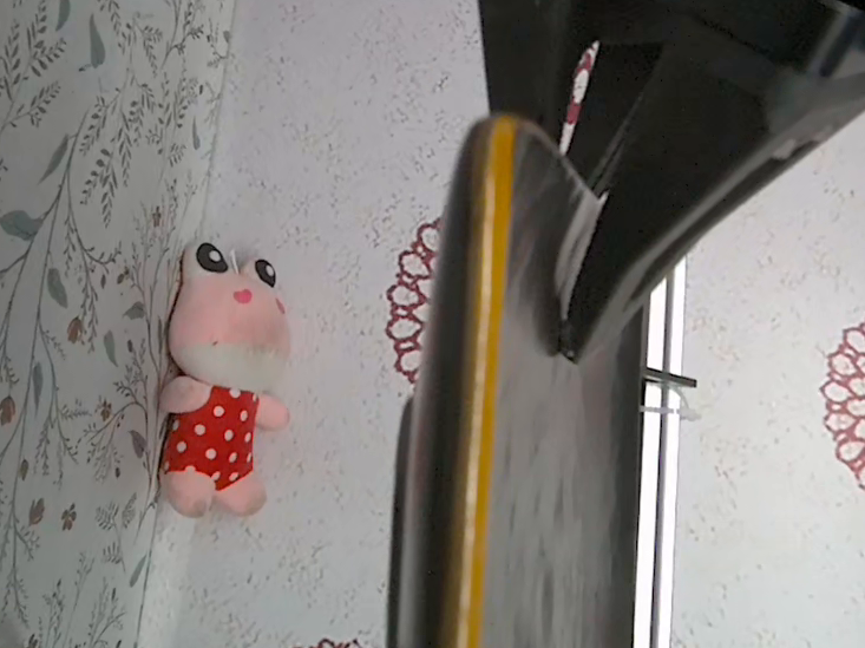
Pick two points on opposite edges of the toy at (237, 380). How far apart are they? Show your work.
Real size: about 8.8 cm
Edge pixels: (170, 380), (277, 380)
Apparent size = 277 - 170 = 107 px
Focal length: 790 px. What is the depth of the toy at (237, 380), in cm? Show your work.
Distance = focal length * real size / apparent size = 790 * 8.8 / 107 = 65.0 cm
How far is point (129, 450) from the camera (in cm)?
60.0
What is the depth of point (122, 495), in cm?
59.5
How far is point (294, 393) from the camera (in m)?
0.72
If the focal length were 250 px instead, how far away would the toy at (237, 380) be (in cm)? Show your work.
Distance = focal length * real size / apparent size = 250 * 8.8 / 107 = 20.6 cm
